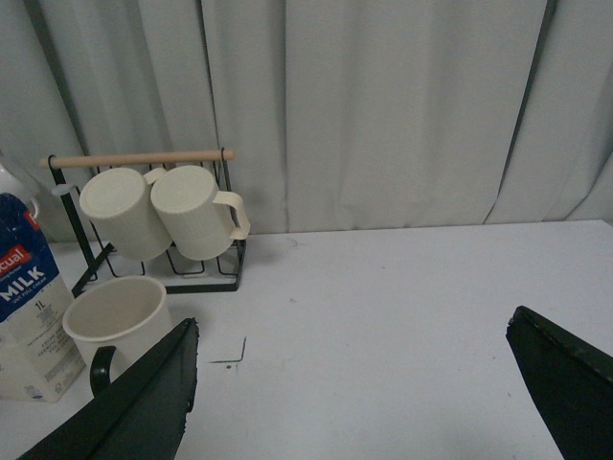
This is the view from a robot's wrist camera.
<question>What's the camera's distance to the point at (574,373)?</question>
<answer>7.7 centimeters, roughly.</answer>
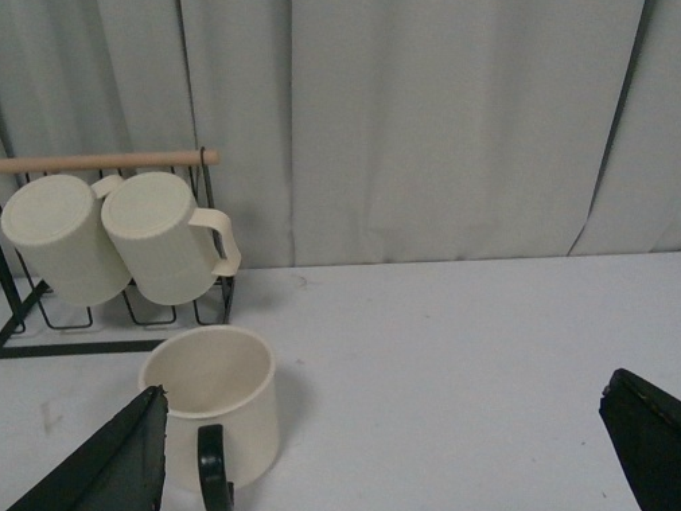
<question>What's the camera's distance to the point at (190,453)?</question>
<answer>33.2 centimeters, roughly.</answer>
